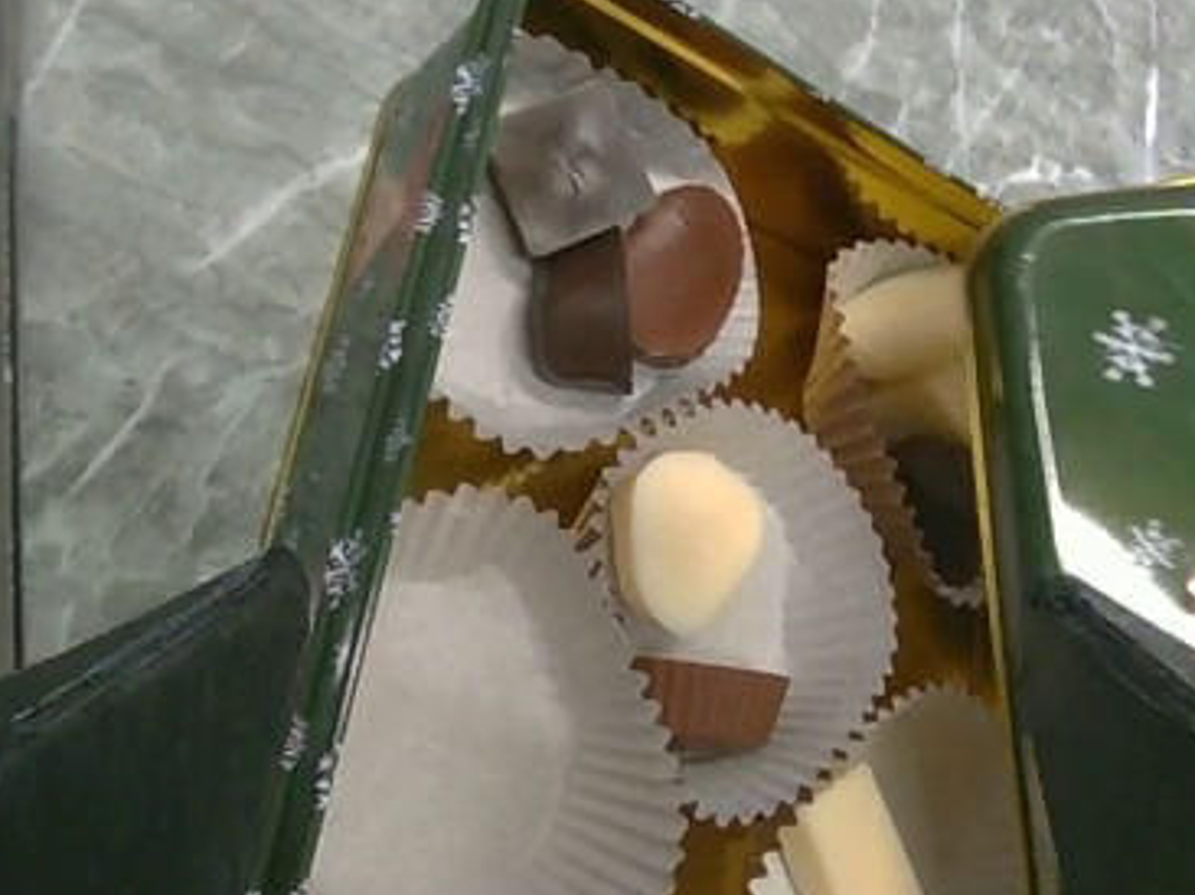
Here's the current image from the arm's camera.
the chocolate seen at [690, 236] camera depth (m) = 0.255
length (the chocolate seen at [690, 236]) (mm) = 36
